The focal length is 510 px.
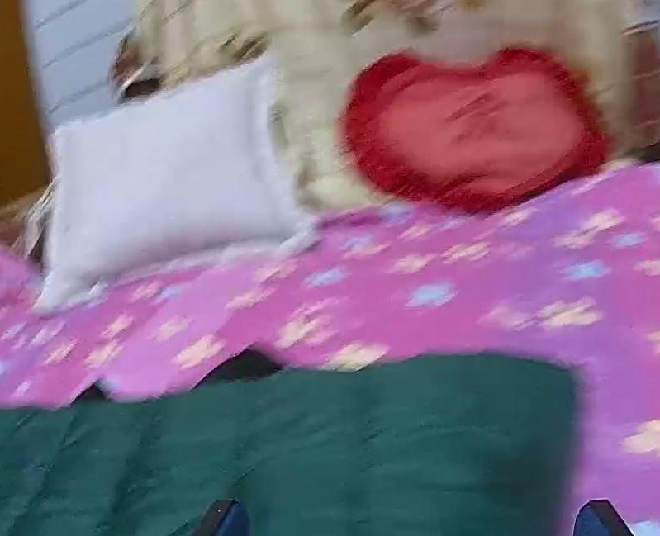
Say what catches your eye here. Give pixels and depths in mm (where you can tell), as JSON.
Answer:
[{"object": "plain white pillow", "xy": [168, 184], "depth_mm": 722}, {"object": "red heart-shaped cushion", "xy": [474, 126], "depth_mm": 804}, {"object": "dark teal-green quilted garment", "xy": [251, 498]}]

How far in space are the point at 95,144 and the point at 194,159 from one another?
0.212m

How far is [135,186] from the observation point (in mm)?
727

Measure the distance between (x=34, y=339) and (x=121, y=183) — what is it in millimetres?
268

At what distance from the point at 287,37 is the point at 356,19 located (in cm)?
12.5

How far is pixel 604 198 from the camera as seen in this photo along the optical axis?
2.110ft

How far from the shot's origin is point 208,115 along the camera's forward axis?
2.574ft

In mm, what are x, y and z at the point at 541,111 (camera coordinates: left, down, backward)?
(-349, -286, -801)

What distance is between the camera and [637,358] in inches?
11.91

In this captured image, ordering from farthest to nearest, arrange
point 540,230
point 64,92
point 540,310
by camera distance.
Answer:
point 64,92 → point 540,230 → point 540,310

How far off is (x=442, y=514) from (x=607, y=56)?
830 mm

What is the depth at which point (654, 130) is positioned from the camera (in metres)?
0.723

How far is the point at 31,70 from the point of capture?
43.44 inches

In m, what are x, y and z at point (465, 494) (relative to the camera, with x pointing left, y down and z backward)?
(-0.045, 0.075, -0.155)

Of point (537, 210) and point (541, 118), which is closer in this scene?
point (537, 210)

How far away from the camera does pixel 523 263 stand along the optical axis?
485 millimetres

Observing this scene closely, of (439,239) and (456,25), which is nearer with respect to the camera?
(439,239)

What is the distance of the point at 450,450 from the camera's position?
0.173 metres
